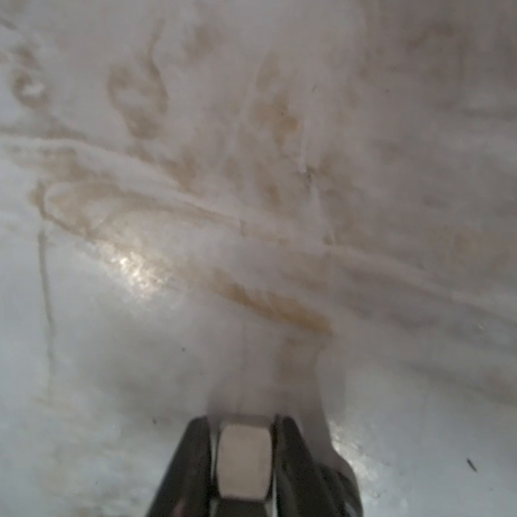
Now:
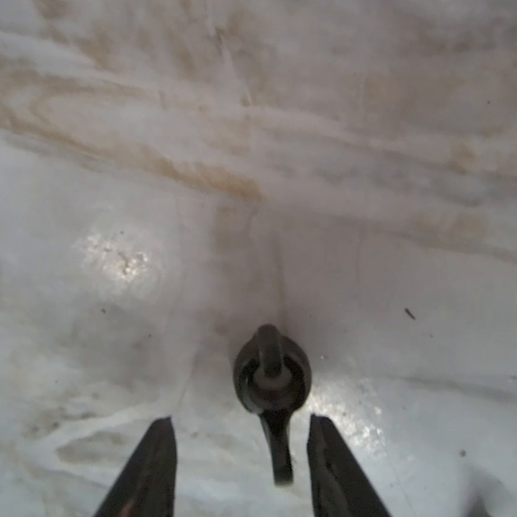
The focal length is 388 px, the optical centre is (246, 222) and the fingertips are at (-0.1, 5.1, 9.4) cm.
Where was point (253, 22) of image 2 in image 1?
[346, 165]
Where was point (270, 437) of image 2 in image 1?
out of view
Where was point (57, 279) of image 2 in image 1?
[111, 385]
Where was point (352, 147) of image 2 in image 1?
[433, 297]
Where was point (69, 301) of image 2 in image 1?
[120, 407]
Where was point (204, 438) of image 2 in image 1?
out of view
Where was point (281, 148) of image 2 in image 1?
[359, 289]
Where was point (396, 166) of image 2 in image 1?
[477, 320]
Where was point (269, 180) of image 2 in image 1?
[342, 318]
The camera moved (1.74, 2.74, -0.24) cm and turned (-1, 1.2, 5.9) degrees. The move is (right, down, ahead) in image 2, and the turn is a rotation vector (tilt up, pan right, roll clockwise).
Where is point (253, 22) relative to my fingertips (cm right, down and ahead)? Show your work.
In image 1: (346, 165)
Lens distortion: small
Without the rotation = (346, 165) rotated by (1, -1.2, -5.9) degrees = (331, 149)
Parallax in y = 149 − 22 = 127 px
Pixels from centre = 149 − 222 = -73 px
Depth = (focal length × move down − pixels from centre × move ahead) / parallax = (388 × 2.74 − (-73) × (-0.24)) / 127 = (1063.12 − 17.52) / 127 = 1045.6 / 127 = 8.2 cm
Right of the camera ≈ 0.1 cm
Down from the camera ≈ -4.0 cm
From the fingertips = (right, down, depth) − fingertips = (0.1, -4.0, 8.2) − (-0.1, 5.1, 9.4) = (0.2, -9.1, -1.2) cm
If I closed now, would that point be between the fingertips? no
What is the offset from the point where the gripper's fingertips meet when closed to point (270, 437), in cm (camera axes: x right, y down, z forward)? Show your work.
In image 1: out of view, so can't triangulate
Depth ≈ 10.1 cm
Right of the camera ≈ 0.6 cm
Down from the camera ≈ 5.2 cm
From the fingertips = (right, down, depth) − fingertips = (0.6, 5.2, 10.1) − (-0.1, 5.1, 9.4) = (0.7, 0.1, 0.7) cm
If I closed now, would that point be between the fingertips? maybe
